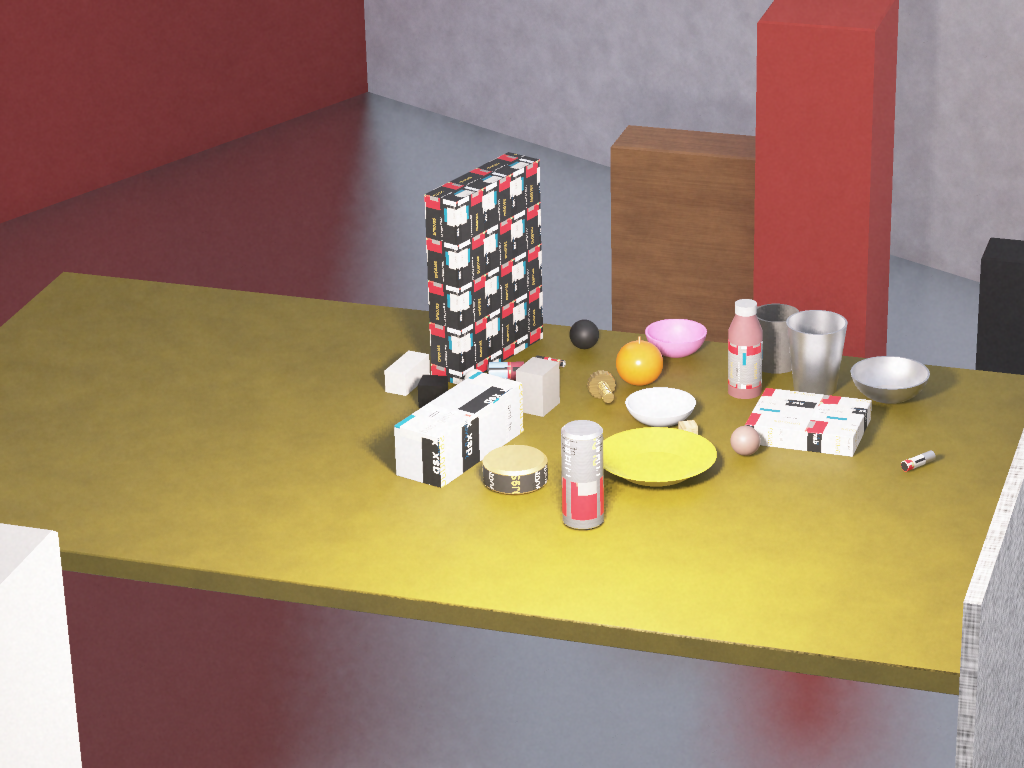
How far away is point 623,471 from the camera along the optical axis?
3.79 meters

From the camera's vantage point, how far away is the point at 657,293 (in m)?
6.02

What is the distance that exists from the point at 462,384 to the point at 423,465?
161 millimetres

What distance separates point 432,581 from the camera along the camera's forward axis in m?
3.54

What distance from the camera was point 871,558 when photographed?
11.696 ft

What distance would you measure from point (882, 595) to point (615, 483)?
1.443ft

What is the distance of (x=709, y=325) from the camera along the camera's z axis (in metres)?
6.01

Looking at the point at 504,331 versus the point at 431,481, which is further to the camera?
the point at 504,331

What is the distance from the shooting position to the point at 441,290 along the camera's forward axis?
13.122 feet

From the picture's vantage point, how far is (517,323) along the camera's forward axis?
13.511 ft

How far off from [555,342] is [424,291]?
253.8 cm

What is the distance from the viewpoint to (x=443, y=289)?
3997 mm

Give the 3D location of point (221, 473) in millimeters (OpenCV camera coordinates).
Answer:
(-385, 119, 3816)

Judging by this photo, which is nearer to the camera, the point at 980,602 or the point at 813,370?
the point at 980,602

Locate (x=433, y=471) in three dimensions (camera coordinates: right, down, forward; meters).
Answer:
(-0.102, 0.114, 3.758)

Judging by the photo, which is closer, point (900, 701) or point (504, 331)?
point (504, 331)

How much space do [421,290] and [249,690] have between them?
178.4cm
